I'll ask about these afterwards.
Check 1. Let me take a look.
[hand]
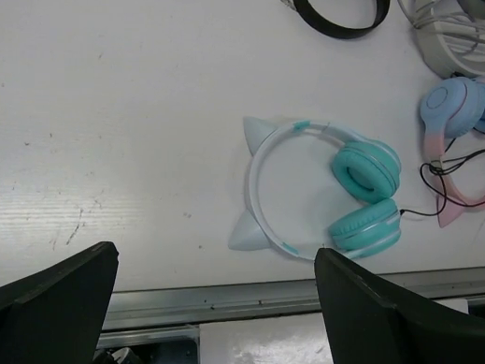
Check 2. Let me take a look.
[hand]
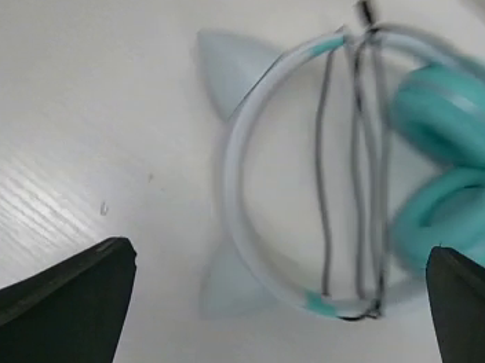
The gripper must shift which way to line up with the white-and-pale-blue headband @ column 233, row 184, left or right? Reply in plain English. With respect to the fingers, the white-and-pale-blue headband @ column 233, row 184 is located on the left.
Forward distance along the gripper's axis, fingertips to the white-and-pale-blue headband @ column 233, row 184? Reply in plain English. Along where the gripper points, the separation between its tips and the white-and-pale-blue headband @ column 233, row 184 is 14.3 cm.
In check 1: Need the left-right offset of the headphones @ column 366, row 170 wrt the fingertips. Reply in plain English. The TCP must translate sideways to align with the headphones @ column 366, row 170, by 16.9 cm to the right.
